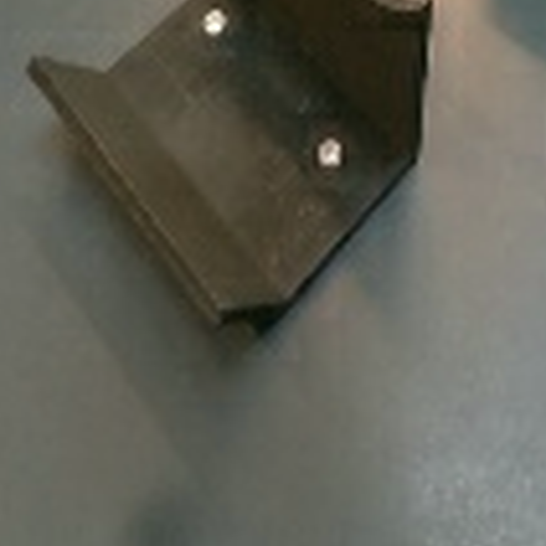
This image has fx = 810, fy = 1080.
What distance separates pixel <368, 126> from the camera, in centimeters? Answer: Its depth is about 33.5cm.
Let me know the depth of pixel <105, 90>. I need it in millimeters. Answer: That's 348mm.
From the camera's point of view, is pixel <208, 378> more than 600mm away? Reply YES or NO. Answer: NO
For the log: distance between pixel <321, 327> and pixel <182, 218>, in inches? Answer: approx 2.4in
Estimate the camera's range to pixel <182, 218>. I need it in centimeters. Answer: Estimated at 30.8cm.
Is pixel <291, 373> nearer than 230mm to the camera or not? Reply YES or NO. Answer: NO
